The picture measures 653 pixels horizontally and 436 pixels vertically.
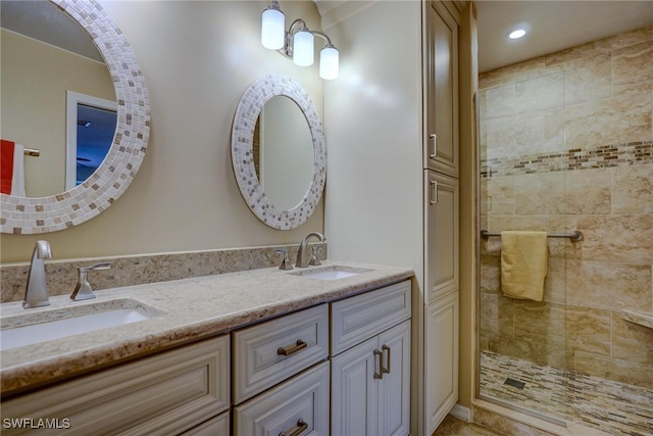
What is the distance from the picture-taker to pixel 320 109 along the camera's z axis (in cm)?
186

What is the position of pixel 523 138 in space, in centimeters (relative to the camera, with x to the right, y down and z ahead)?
(155, -62, 244)

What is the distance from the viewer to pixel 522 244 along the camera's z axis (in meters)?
2.32

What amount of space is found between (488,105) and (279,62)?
74.0 inches

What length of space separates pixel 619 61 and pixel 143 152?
2.92 metres

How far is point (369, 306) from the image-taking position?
121 cm

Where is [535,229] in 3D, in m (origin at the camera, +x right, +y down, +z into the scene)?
(1.59, 0.09, 2.37)

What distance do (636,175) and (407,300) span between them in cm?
186

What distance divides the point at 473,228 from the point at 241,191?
4.23ft

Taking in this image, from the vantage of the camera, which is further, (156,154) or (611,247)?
(611,247)

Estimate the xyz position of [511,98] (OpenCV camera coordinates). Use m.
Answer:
(1.49, -0.96, 2.50)

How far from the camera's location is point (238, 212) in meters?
1.43

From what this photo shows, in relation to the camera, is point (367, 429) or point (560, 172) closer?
point (367, 429)

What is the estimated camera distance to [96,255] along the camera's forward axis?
1.01 meters

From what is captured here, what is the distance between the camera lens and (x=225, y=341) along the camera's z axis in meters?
0.74

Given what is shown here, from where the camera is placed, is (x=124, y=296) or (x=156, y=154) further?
(x=156, y=154)

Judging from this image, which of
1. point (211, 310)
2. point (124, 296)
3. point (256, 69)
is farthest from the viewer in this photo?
point (256, 69)

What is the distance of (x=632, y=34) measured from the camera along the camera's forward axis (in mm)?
2066

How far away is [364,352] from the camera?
1187mm

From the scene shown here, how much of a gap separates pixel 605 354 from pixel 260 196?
250cm

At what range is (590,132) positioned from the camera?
2.18 m

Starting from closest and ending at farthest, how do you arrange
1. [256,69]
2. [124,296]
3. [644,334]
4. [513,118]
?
[124,296] < [256,69] < [644,334] < [513,118]

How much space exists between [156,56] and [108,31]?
158mm
